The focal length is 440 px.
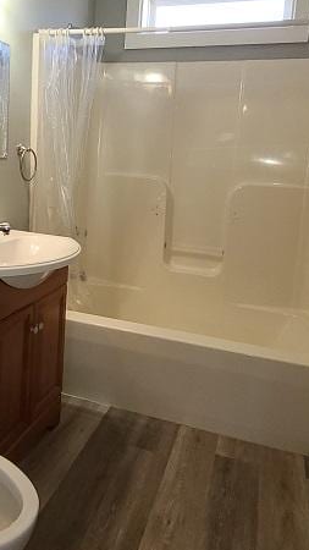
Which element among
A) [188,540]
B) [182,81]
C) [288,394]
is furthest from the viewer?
[182,81]

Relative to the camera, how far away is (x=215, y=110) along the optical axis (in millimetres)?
2530

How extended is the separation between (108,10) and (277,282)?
2034 millimetres

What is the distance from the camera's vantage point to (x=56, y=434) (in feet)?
6.61

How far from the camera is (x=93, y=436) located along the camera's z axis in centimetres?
202

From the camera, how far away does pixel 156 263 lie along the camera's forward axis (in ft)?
9.11

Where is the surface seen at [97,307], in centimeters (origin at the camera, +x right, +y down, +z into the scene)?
(-37, 18, 277)

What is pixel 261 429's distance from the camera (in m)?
2.08

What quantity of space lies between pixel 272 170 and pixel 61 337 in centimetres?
150

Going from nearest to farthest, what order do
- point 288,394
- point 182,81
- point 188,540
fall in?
point 188,540
point 288,394
point 182,81

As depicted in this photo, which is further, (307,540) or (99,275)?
(99,275)

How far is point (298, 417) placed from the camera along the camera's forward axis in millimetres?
2039

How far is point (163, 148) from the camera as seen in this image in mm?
2644

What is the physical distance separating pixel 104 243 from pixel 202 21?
1.54 m

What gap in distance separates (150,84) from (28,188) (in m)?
1.02

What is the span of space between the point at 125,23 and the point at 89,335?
6.52 feet

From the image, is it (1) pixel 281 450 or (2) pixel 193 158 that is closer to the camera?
(1) pixel 281 450

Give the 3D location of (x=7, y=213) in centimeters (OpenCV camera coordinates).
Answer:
(-73, -31, 208)

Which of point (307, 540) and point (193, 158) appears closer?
point (307, 540)

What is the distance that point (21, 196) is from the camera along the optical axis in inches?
85.7

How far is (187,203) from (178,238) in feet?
0.75

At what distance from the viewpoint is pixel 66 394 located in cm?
229

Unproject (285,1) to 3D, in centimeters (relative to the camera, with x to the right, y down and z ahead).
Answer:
(77, -162, 247)
